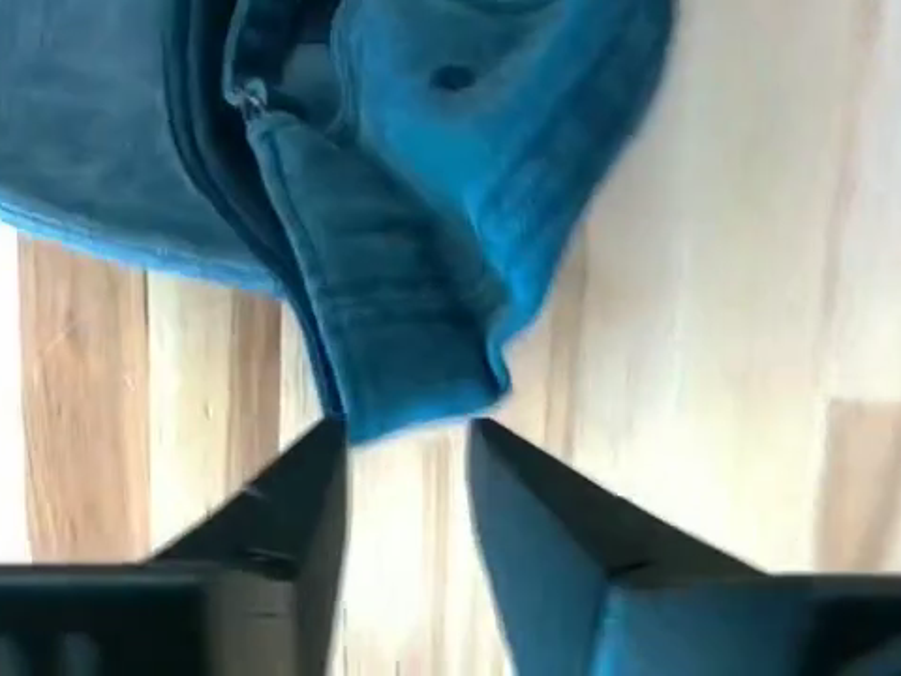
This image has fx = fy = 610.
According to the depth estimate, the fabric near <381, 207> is 14.2 cm from the camera.
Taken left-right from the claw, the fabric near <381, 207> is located 0.7 cm to the left.
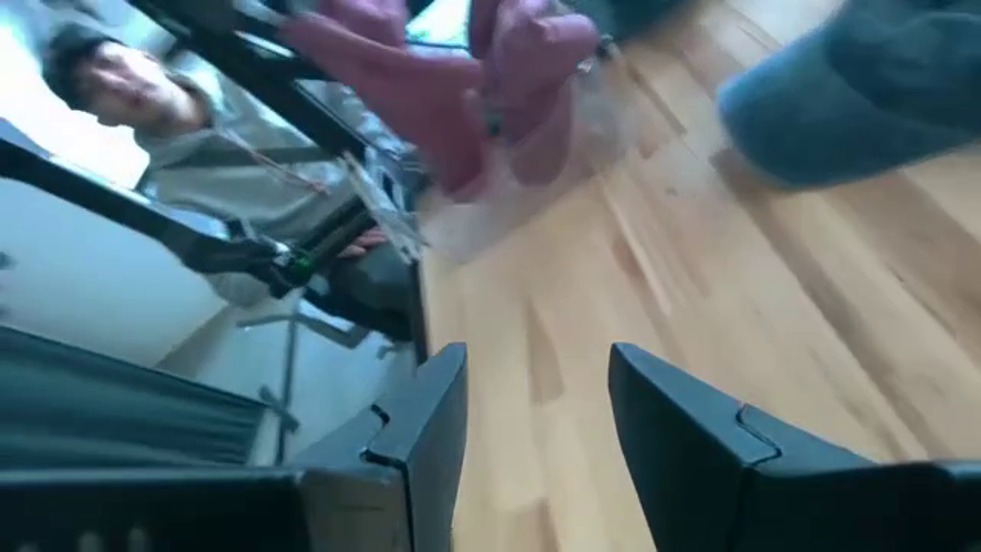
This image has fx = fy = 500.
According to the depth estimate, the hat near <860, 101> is 31.5 cm from the camera.
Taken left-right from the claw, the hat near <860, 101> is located 21.9 cm to the right.
